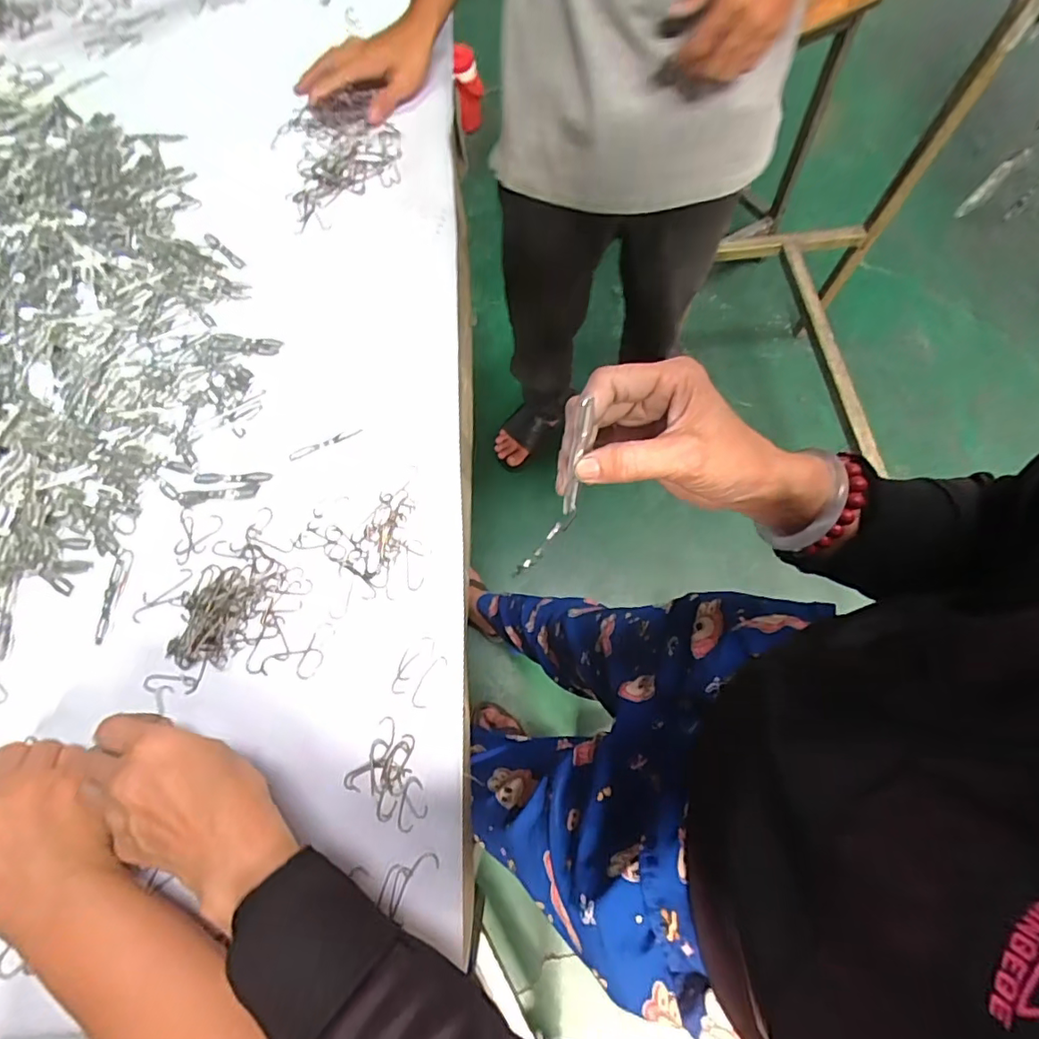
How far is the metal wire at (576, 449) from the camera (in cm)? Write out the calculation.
Endpoints: (589, 397), (567, 516)
Actual size ~ 6.1 cm
Apparent size = sqrt((589 - 567)**2 + (516 - 397)**2) = 121 px
Focal length ~ 550 px
Distance from the camera = focal length * actual size / apparent size = 550 * 6.1 / 121 = 27.7 cm
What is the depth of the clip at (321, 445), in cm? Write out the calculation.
Endpoints: (289, 458), (361, 429)
Actual size ~ 7.0 cm
Apparent size = sqrt((361 - 289)**2 + (458 - 429)**2) = 78 px
Distance from the camera = focal length * actual size / apparent size = 550 * 7.0 / 78 = 49.4 cm
